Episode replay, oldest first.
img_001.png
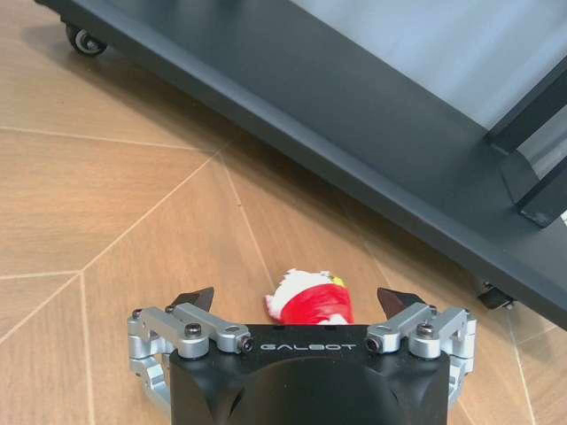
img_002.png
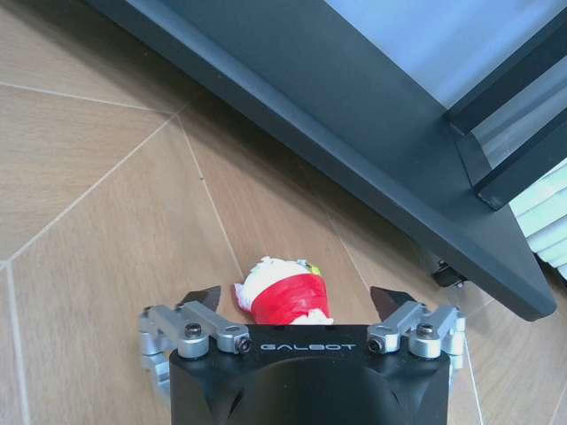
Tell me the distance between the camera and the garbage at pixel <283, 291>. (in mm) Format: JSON {"estimate_mm": 220}
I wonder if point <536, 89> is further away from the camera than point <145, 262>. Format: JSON {"estimate": true}
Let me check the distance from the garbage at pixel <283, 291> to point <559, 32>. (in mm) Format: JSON {"estimate_mm": 545}
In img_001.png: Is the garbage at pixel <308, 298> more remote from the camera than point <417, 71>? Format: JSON {"estimate": false}
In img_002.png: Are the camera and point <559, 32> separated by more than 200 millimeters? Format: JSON {"estimate": true}
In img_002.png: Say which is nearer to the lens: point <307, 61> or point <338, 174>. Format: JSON {"estimate": "point <338, 174>"}
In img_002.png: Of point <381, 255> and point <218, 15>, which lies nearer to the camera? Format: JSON {"estimate": "point <218, 15>"}
